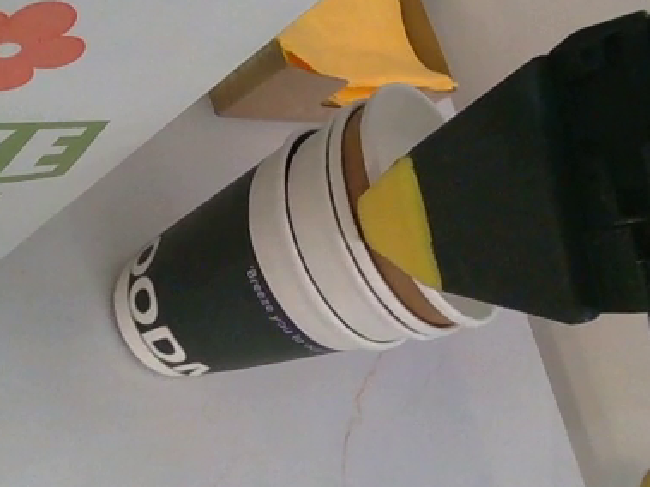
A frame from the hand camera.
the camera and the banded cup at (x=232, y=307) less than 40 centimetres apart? Yep
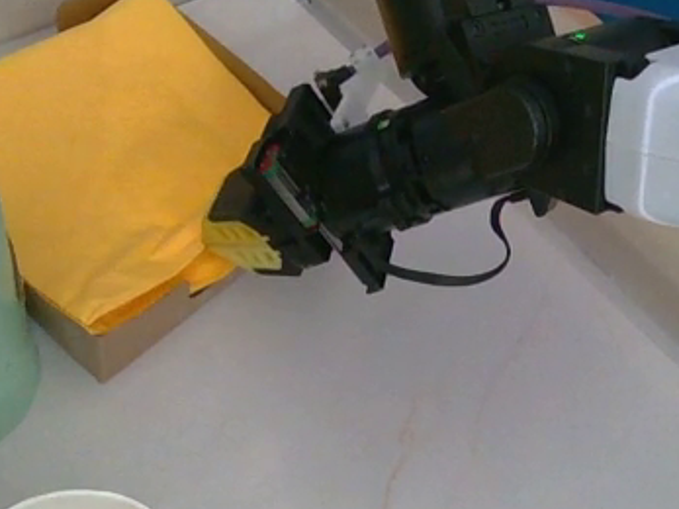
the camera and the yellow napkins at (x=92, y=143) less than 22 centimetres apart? Nope
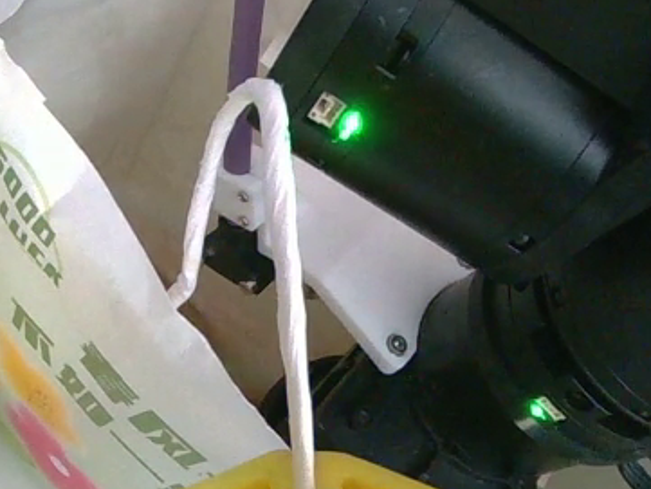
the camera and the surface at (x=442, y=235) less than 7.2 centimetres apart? Nope
